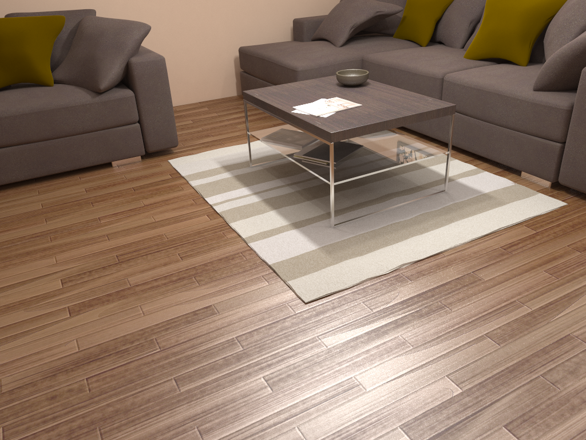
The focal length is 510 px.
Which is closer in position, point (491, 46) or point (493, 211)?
point (493, 211)

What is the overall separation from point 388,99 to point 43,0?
10.7ft

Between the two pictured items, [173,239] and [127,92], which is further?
[127,92]

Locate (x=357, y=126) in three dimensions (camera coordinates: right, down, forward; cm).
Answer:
(34, -48, 265)

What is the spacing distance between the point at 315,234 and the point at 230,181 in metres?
0.94

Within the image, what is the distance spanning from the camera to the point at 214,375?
1.89 metres

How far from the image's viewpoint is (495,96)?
331 cm

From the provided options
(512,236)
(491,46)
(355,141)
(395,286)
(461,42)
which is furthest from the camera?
(461,42)

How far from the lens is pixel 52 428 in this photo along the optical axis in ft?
5.61

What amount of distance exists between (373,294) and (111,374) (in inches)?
45.0

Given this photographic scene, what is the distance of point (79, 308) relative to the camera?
2.29 meters

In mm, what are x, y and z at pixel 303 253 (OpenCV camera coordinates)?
(52, 172, 2611)

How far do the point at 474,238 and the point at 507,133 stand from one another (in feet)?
3.37

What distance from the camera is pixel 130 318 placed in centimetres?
221

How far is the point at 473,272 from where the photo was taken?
2402 millimetres

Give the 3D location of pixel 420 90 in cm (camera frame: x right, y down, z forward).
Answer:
(99, -99, 391)

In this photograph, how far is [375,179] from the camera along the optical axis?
3409 mm

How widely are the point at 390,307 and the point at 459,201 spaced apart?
3.72ft

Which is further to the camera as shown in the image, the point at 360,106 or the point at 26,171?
the point at 26,171

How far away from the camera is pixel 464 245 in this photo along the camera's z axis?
2624 mm

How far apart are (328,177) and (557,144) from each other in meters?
1.42

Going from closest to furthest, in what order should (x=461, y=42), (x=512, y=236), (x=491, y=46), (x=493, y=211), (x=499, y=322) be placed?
(x=499, y=322) → (x=512, y=236) → (x=493, y=211) → (x=491, y=46) → (x=461, y=42)

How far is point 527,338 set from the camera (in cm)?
199
